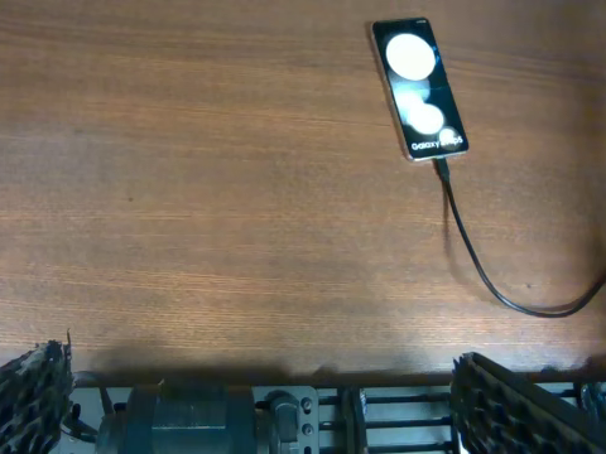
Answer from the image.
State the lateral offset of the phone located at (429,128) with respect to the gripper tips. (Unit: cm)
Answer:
17.0 centimetres to the right
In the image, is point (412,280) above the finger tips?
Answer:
yes
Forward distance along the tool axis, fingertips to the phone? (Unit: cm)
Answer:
36.6 centimetres
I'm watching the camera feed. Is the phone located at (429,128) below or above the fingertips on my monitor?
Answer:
above
